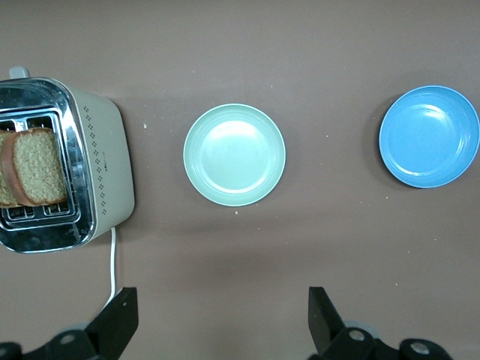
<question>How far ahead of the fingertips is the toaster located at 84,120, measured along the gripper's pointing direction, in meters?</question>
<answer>0.273m</answer>
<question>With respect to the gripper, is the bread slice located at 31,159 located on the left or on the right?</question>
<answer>left</answer>
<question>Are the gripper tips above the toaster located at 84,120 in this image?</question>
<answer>no</answer>
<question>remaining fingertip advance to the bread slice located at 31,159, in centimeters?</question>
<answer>22.7cm</answer>
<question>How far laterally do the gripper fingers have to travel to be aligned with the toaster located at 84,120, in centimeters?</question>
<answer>22.3cm left</answer>
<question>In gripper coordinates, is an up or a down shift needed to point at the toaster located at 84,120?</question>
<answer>up</answer>
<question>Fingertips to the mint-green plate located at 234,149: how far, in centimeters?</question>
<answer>43.7cm</answer>
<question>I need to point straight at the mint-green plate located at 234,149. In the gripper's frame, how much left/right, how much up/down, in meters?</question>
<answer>0.007m left, 0.092m up</answer>
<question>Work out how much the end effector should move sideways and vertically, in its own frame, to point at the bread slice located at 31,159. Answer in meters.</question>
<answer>0.272m left, 0.074m up</answer>
